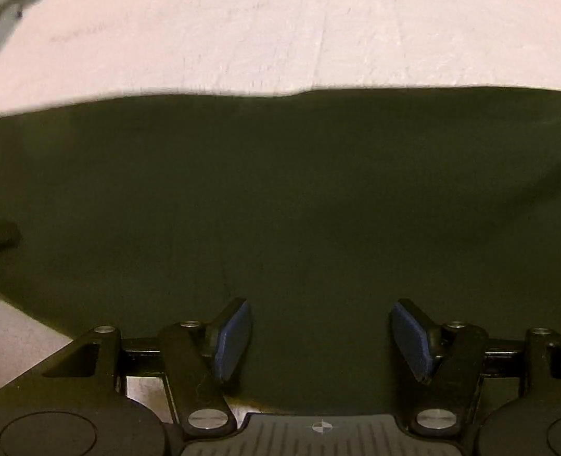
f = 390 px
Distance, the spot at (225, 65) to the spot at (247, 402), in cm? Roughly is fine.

21 cm

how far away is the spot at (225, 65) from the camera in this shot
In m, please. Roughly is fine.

0.25 m

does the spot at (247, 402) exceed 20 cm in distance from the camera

no

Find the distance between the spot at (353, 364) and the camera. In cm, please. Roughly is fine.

13 cm

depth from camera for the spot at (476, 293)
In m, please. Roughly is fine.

0.14 m

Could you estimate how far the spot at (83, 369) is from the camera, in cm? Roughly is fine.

8 cm

